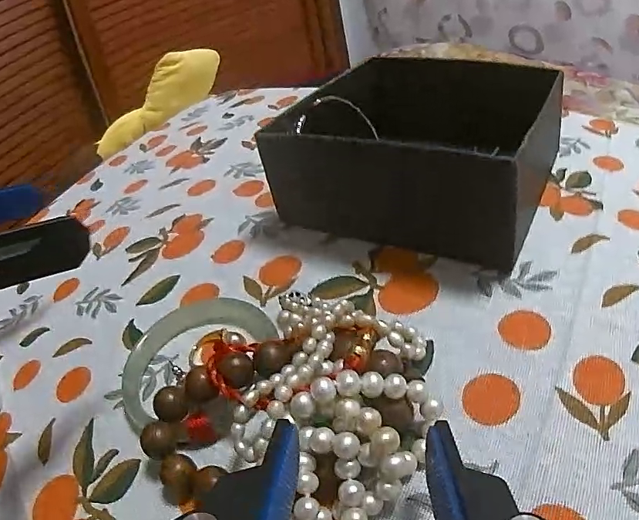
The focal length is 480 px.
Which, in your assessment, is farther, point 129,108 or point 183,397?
point 129,108

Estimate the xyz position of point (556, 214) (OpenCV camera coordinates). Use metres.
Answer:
(0.121, -0.026, 0.224)

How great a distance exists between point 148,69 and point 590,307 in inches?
38.17

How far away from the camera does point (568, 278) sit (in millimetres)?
188

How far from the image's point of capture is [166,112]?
64.0cm

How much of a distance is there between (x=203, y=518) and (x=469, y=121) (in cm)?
27.7

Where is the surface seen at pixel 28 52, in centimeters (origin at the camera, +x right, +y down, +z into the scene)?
(-54.8, -40.3, 70.9)

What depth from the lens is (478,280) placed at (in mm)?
199

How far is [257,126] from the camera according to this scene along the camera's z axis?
1.316 feet

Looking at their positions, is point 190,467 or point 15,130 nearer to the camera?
point 190,467

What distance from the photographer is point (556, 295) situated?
0.594ft

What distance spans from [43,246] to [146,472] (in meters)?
0.090

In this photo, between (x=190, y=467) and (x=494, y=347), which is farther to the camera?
(x=494, y=347)

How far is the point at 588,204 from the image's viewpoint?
22.5 centimetres

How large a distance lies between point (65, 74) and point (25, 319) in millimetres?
739

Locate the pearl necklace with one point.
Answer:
[356, 406]

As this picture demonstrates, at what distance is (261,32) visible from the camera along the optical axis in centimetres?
114.2

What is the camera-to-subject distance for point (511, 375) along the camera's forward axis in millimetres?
157
